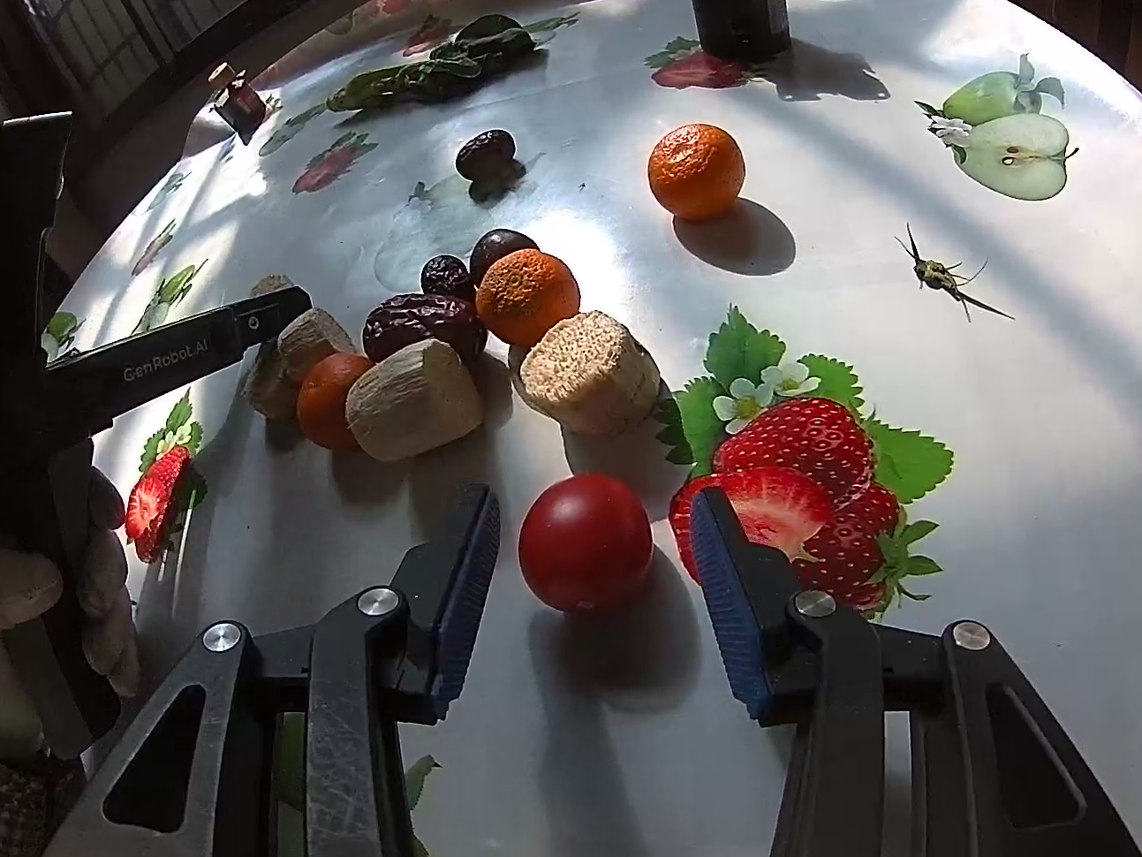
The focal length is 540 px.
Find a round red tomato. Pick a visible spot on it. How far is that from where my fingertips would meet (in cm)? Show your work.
Where the fingertips would meet: pixel (595, 506), depth ≈ 12.9 cm
Round red tomato: pixel (586, 552), depth ≈ 10.2 cm
Ahead = object depth - fingertip depth = 10.2 - 12.9 = -2.7 cm
Right of the fingertips ≈ -0.2 cm
Down from the fingertips ≈ 0.2 cm
Total distance = sqrt(ahead^2 + right^2 + down^2) = sqrt((-2.7)^2 + (-0.2)^2 + 0.2^2) = 2.7 cm
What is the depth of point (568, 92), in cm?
29.4
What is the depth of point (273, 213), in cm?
32.1
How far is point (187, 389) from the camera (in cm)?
22.5
